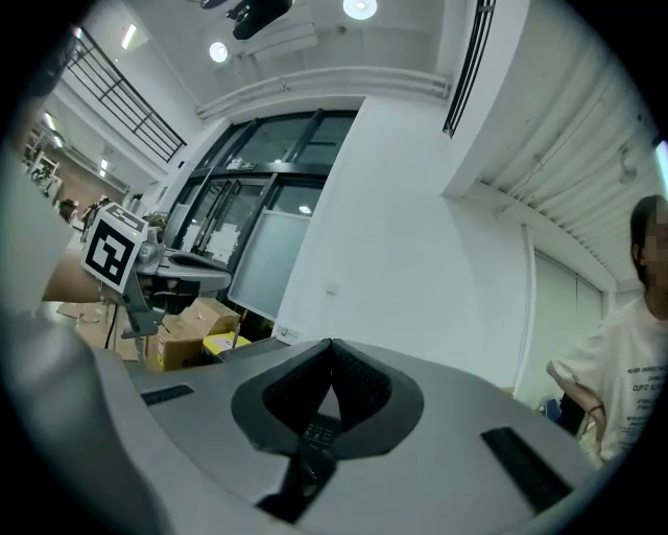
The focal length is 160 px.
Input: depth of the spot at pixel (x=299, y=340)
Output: 76.8 cm
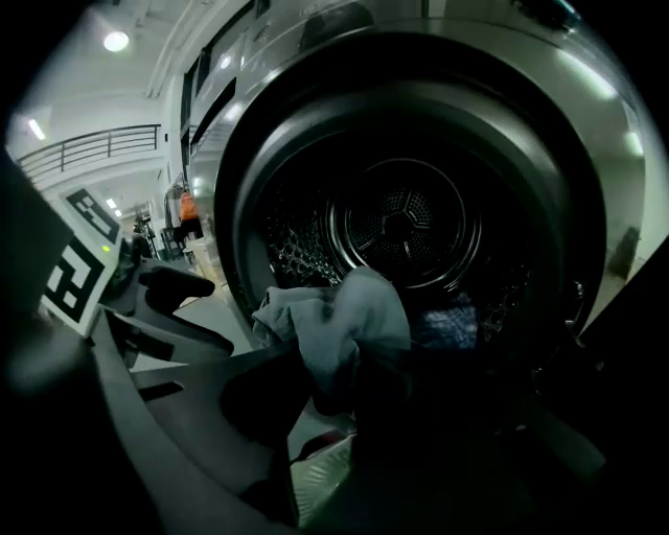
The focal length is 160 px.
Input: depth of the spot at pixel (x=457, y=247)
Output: 44.6 cm
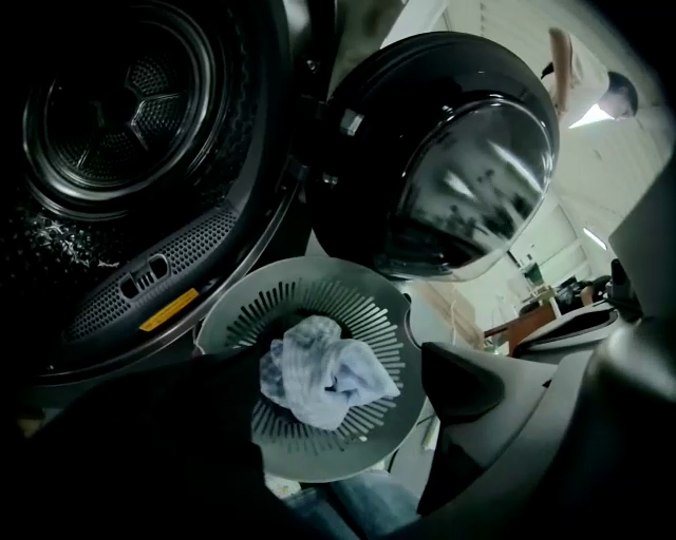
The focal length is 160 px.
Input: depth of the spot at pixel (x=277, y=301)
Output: 33.8 cm
